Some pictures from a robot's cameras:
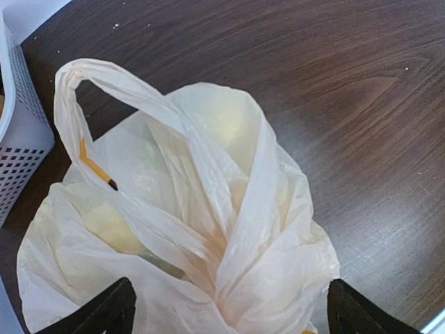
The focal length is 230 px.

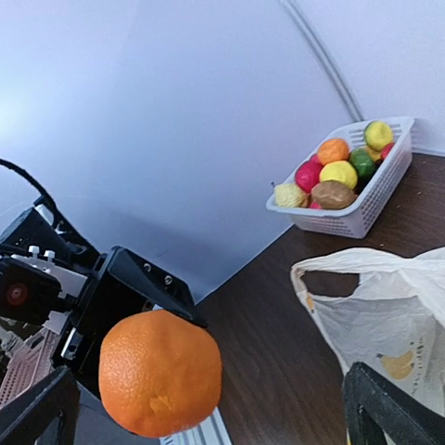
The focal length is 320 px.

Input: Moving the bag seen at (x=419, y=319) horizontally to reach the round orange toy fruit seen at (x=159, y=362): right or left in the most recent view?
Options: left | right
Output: left
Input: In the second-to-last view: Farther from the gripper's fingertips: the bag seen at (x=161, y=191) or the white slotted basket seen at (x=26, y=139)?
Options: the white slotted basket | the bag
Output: the white slotted basket
